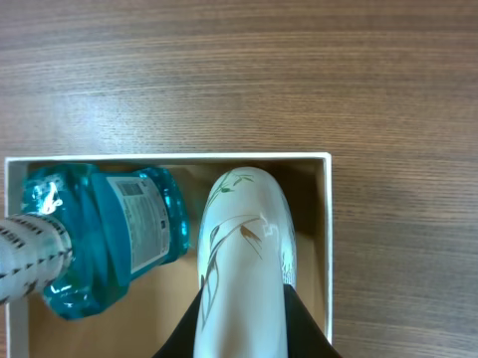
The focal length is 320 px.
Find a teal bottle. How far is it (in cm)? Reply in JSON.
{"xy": [118, 210], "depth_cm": 17.0}
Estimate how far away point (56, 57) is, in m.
0.290
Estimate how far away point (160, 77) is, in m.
0.278
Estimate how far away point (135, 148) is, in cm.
28.1
